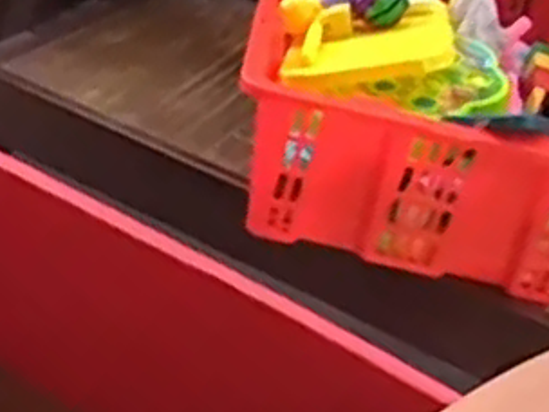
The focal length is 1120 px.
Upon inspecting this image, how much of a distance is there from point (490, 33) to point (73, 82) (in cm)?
42.1

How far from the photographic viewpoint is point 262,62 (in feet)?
3.06

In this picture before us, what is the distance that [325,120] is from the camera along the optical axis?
0.90 m

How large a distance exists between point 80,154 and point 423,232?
0.35 metres

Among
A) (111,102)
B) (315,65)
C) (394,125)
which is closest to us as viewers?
(394,125)

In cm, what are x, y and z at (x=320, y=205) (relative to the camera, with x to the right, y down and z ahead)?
(3.8, -0.1, 95.9)

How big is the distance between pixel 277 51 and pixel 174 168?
0.16 m

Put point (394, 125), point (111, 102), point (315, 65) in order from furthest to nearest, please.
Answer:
point (111, 102)
point (315, 65)
point (394, 125)

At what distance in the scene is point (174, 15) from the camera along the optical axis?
1.34m

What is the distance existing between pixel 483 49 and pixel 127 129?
33.9cm

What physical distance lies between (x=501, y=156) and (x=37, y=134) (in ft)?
1.54

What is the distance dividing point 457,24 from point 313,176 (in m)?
0.24

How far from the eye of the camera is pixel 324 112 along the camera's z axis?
89.6cm

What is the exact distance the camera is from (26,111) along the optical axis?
43.58 inches

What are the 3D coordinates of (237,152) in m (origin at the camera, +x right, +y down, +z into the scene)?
(-0.035, -0.051, 1.071)

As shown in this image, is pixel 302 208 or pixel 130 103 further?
pixel 130 103

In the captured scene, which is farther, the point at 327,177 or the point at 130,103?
the point at 130,103

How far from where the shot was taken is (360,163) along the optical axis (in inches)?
36.32

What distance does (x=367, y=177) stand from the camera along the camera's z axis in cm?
93.3

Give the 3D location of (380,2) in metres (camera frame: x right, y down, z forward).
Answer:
(0.095, -0.185, 1.034)

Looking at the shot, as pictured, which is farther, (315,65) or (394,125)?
(315,65)

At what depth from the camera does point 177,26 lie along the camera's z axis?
132.3 centimetres

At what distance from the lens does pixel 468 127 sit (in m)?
0.88
